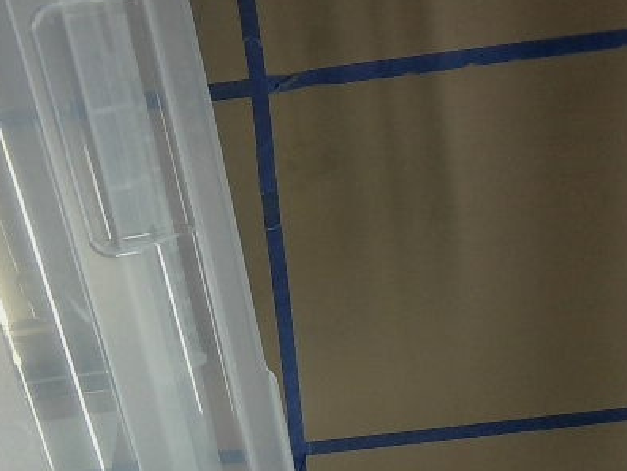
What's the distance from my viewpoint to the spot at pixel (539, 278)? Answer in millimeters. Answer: I'd say 473 mm.
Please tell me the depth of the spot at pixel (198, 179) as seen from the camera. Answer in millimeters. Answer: Around 264 mm.
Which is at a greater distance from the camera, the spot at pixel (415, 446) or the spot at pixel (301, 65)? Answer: The spot at pixel (415, 446) lies farther out.
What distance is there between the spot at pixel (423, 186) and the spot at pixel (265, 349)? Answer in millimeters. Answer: 142 mm or so.
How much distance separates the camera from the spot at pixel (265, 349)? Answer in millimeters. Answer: 471 mm from the camera.
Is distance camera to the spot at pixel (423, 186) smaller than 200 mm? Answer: no
